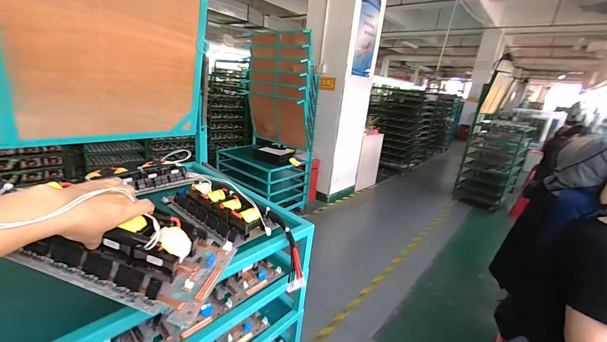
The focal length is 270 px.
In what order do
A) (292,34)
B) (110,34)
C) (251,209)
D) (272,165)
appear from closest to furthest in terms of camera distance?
(251,209)
(110,34)
(292,34)
(272,165)

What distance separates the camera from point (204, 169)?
0.935 meters

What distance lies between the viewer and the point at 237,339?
0.592 meters

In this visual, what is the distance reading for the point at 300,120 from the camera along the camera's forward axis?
8.531ft

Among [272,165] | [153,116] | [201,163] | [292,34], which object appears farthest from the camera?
[272,165]

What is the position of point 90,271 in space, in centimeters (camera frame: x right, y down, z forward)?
(-24.8, 11.6, 31.3)

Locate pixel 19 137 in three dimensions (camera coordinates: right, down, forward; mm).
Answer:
(-623, -74, 592)

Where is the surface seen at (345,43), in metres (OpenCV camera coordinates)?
(0.412, -1.256, 2.649)

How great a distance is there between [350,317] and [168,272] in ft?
5.150

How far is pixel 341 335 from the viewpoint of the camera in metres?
1.482

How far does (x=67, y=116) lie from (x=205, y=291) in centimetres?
60.4

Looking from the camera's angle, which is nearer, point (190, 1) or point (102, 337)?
point (102, 337)

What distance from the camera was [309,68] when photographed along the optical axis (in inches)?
93.91

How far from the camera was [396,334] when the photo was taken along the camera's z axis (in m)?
1.608

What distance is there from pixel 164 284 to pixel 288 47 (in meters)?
2.457

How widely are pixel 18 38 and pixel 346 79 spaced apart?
2.497 metres

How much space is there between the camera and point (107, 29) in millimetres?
622

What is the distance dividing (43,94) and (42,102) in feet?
0.062

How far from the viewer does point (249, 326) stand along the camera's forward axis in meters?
0.615

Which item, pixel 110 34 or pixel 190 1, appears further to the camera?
pixel 190 1

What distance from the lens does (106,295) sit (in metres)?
0.309

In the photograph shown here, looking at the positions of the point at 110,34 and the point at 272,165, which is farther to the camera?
the point at 272,165

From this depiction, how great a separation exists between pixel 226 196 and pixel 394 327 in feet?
5.013
